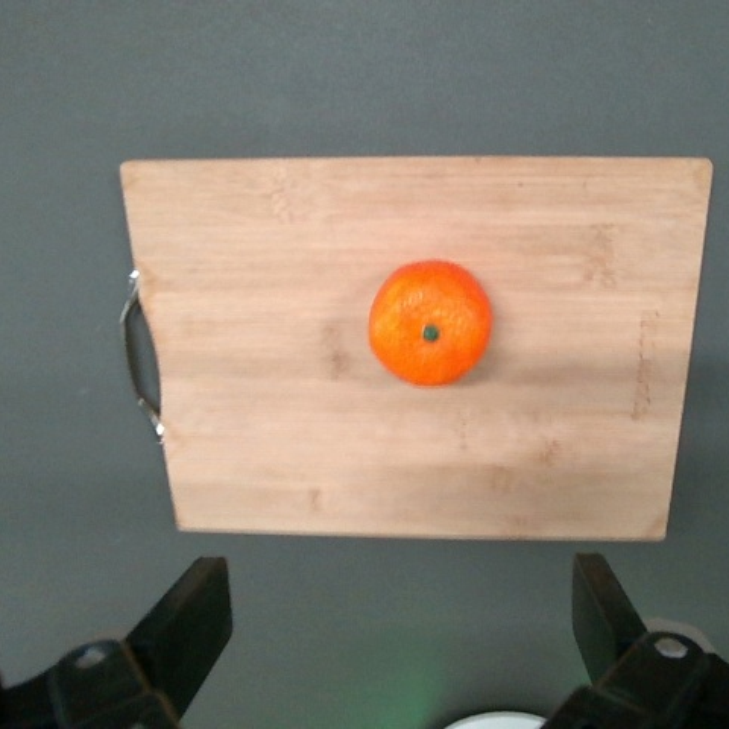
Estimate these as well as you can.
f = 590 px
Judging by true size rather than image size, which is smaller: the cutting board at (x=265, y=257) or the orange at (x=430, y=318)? The orange.
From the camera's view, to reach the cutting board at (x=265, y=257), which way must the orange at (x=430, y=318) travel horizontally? Left.
